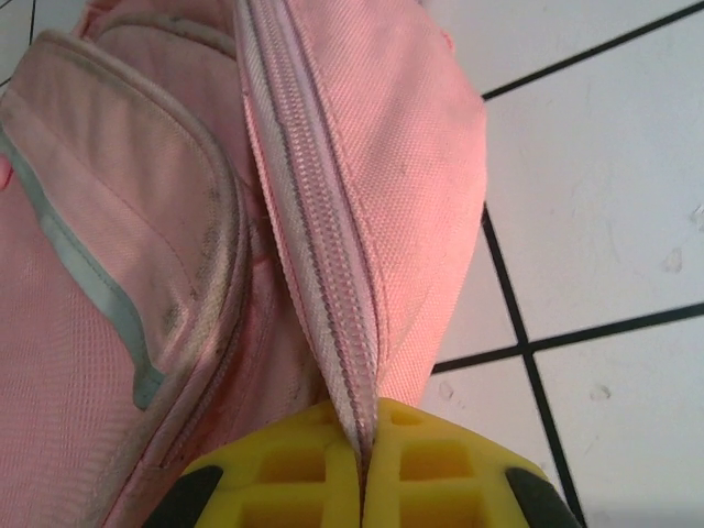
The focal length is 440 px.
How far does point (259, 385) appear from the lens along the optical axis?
96 millimetres

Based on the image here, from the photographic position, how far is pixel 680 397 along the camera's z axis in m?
0.127

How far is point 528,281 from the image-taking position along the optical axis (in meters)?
0.152

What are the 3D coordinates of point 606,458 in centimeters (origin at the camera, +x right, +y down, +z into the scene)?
(7.8, 5.8, 13.1)

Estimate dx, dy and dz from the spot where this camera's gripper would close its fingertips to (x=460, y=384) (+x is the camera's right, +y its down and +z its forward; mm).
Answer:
(38, 7, 59)

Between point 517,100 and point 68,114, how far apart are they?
15.9 centimetres

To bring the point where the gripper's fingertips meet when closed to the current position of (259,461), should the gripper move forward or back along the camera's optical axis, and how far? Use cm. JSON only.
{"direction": "back", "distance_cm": 2.6}

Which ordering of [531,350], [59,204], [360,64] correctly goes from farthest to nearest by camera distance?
[531,350]
[59,204]
[360,64]

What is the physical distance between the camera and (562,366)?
141 millimetres

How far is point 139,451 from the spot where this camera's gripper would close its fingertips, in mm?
48

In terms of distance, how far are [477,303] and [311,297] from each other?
10.1cm

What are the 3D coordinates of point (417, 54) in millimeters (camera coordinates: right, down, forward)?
(16, -50, 102)

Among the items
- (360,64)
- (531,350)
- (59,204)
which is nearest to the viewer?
(360,64)

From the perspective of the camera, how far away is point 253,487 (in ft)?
0.198

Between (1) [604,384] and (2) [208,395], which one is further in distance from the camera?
(1) [604,384]

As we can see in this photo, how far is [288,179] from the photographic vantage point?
0.075 metres

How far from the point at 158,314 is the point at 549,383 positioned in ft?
0.395

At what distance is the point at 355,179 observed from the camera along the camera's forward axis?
0.253 feet

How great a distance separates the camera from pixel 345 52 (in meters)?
0.085

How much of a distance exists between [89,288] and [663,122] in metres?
0.186

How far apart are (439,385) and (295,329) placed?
81mm

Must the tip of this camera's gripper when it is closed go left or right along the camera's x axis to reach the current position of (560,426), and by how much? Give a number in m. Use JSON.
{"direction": "right", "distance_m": 0.066}

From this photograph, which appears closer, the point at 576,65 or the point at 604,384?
the point at 604,384

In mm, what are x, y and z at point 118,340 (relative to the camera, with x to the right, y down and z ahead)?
(-55, 18, 103)

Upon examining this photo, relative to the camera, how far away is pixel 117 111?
0.404ft

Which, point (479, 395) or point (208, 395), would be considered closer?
point (208, 395)
